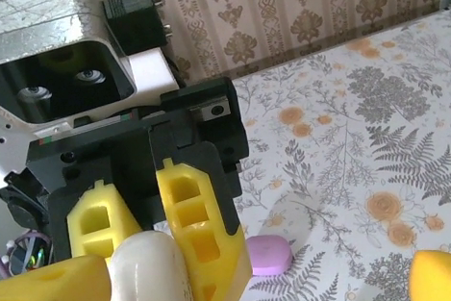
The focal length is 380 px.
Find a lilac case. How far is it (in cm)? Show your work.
Position in the image: (267, 256)
Edges: (267, 234), (274, 275)
Span in the image = √((274 − 267)² + (275 − 234)²) = 42 px
Actual span ≈ 4.4 cm
Depth = focal length × actual span / span in the image = 380 × 4.4 / 42 = 39.8 cm
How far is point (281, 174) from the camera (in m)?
0.52
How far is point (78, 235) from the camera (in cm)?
13.6
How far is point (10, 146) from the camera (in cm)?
40.1
